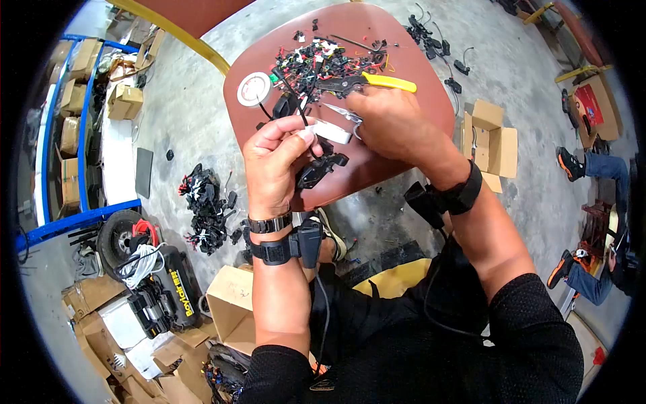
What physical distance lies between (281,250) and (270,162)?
120 mm

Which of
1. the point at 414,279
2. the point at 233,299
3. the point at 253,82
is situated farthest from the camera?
the point at 233,299

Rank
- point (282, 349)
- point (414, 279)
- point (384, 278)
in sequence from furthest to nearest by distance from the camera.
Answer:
point (384, 278) → point (414, 279) → point (282, 349)

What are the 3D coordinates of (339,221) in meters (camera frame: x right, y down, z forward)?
(0.044, 0.063, 0.815)

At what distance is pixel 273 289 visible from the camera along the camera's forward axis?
27.3 centimetres

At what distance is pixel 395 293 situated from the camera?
1.660ft

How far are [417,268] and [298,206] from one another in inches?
15.25

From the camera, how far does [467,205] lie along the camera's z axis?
0.198m

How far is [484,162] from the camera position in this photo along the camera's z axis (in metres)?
0.651

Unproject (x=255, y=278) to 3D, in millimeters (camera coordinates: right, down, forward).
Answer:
(-109, 110, 284)

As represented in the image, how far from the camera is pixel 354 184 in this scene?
0.334 m

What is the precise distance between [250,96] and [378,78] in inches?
8.98

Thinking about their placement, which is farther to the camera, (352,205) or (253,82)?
(352,205)

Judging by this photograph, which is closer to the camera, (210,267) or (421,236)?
(421,236)

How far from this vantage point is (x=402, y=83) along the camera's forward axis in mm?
275

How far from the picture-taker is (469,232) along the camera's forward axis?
8.72 inches

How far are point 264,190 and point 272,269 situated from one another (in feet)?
0.378

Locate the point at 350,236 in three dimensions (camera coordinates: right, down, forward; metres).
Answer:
(0.089, 0.121, 0.815)

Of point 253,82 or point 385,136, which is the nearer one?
point 385,136

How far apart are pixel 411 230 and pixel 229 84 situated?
76.7 cm

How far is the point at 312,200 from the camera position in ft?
1.144

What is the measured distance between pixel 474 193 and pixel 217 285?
0.845 m

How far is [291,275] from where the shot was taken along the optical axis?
11.13 inches
